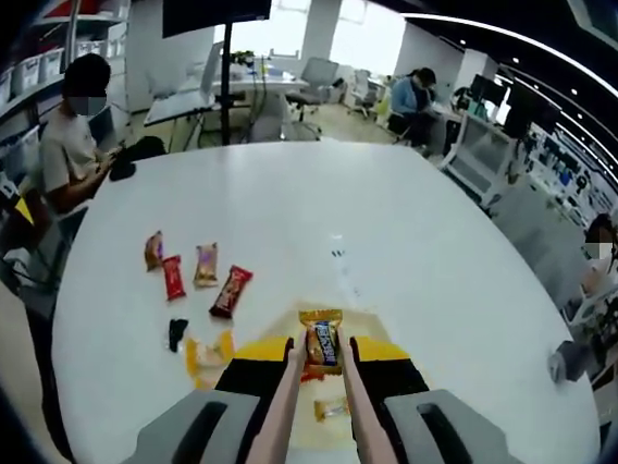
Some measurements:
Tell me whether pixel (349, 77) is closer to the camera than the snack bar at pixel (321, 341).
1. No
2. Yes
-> 1
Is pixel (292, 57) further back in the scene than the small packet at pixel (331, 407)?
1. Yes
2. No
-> 1
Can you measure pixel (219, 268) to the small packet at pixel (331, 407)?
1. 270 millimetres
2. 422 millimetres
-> 1
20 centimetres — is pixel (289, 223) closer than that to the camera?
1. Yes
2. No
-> 2
